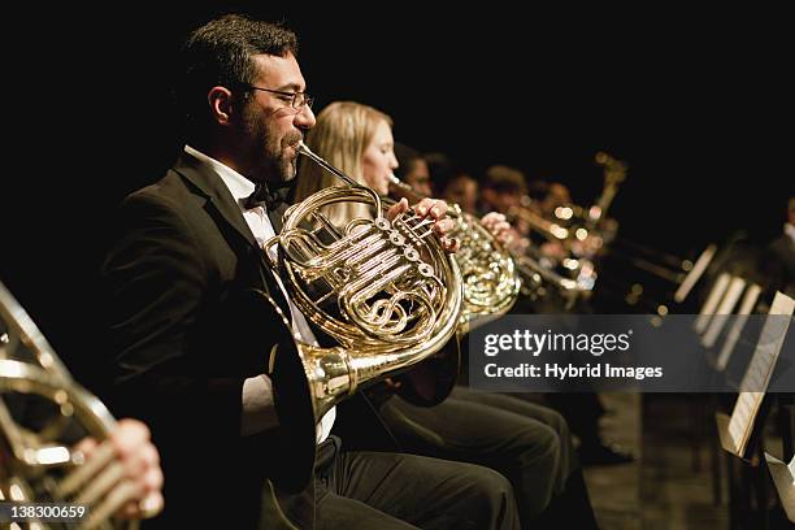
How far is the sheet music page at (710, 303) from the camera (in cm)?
362.1
